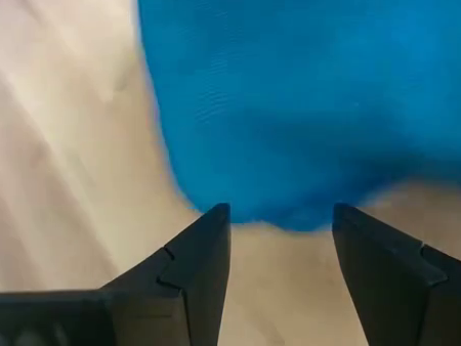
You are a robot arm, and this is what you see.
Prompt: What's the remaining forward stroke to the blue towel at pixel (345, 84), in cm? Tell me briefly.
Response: Something like 3.6 cm.

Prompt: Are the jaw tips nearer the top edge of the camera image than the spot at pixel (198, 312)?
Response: Yes.

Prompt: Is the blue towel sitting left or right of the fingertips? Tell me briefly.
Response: Right, no doubt.

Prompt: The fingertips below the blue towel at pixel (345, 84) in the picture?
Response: Yes.

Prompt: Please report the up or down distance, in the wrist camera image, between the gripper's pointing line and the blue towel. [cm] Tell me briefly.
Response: Just 3.8 cm up.

